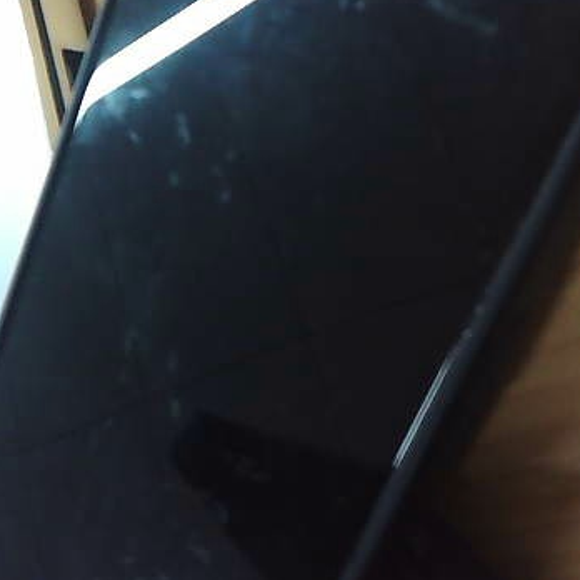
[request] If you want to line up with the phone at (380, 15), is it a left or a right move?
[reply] Right.
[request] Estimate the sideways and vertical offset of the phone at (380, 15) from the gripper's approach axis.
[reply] 2.7 cm right; 5.5 cm up.
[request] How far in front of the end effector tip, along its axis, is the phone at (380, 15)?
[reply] Approximately 2.1 cm.
